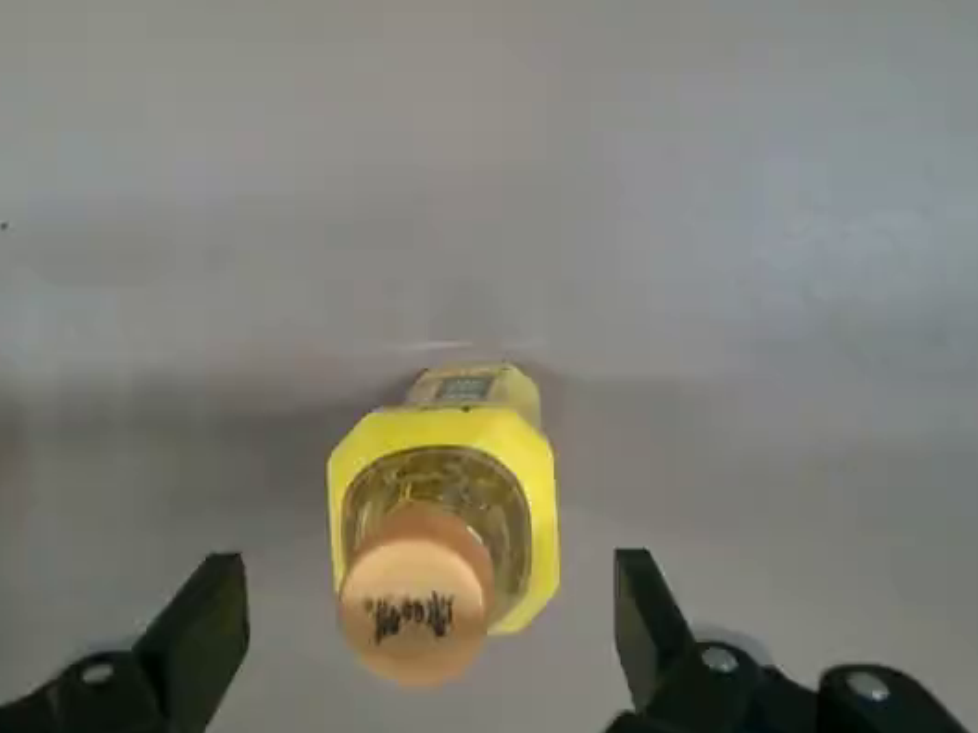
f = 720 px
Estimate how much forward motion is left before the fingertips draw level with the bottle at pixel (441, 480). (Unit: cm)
That'd be 0.9 cm.
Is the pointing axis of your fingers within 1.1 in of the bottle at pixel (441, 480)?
yes
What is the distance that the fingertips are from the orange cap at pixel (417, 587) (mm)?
I'd put it at 24 mm.
